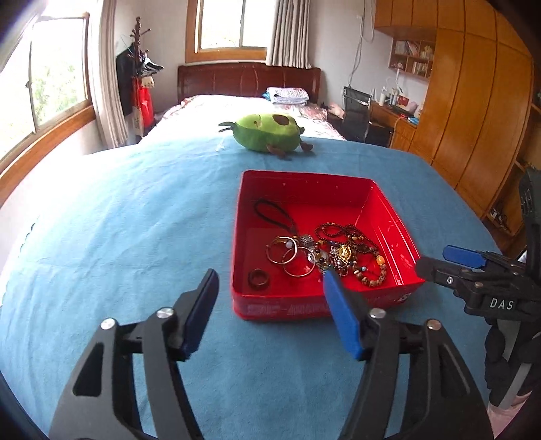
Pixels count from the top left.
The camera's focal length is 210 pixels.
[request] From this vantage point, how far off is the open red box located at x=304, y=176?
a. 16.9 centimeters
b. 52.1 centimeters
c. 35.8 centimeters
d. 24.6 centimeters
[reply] c
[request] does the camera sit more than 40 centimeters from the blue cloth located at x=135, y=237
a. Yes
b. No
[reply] b
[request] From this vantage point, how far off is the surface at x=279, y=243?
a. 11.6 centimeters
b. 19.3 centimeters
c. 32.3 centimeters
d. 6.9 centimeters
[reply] c
